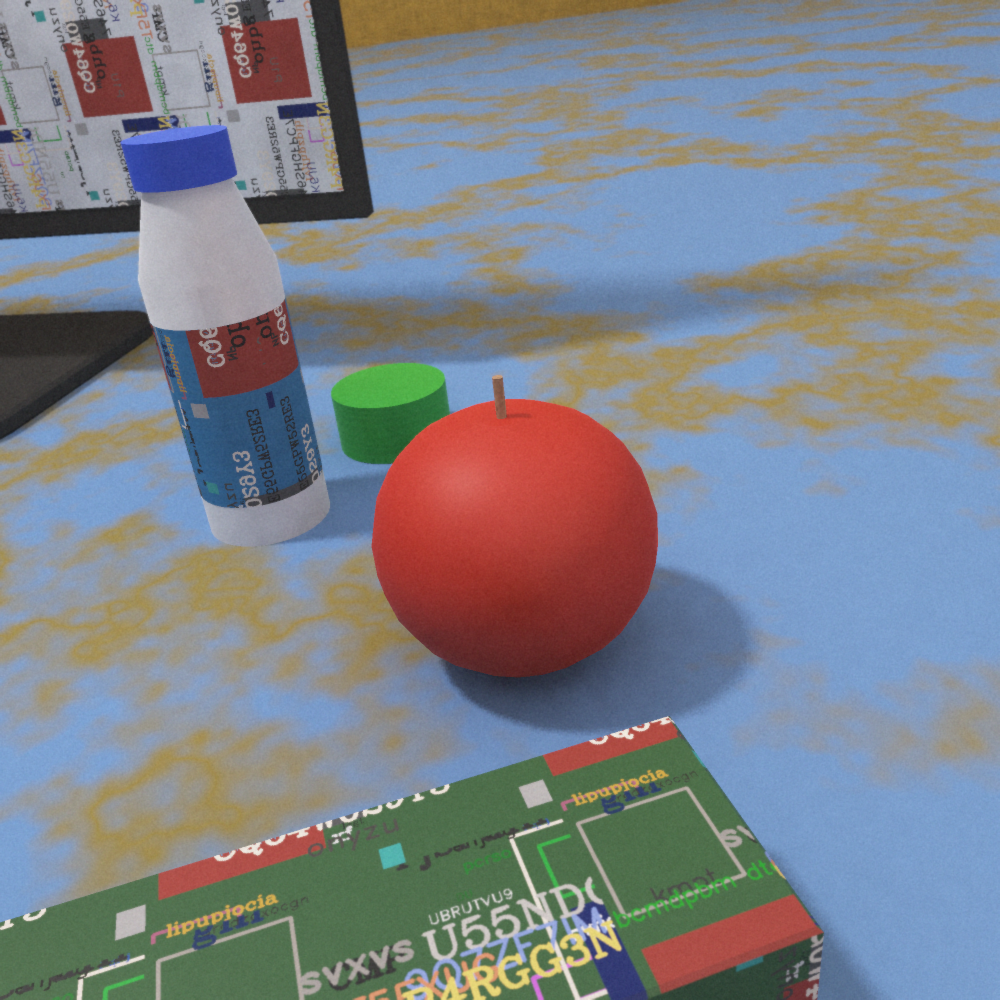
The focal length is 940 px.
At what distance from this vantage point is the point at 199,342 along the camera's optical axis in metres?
0.281

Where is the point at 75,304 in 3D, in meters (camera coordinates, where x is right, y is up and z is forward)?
(-0.274, 0.126, 0.609)

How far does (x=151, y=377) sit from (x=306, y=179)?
0.459ft

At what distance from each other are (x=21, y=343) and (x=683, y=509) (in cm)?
38.8

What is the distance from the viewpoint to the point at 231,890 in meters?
0.151

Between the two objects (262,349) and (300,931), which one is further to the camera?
(262,349)

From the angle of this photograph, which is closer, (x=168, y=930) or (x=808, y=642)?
(x=168, y=930)

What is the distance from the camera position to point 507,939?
138 millimetres

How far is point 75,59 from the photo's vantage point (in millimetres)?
393

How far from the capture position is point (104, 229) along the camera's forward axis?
42.9 cm

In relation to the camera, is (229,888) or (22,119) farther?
(22,119)

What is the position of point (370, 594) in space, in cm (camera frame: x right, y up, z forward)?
(-3.9, -2.8, 28.4)

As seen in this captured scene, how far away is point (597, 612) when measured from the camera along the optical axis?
0.215 m

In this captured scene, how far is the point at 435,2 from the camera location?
2.926 meters

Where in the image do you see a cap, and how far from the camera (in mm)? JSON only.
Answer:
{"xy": [387, 409], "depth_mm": 349}

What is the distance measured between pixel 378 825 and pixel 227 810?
7.1cm

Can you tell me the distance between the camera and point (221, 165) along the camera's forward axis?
0.271 meters

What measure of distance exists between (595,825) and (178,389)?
0.659 feet
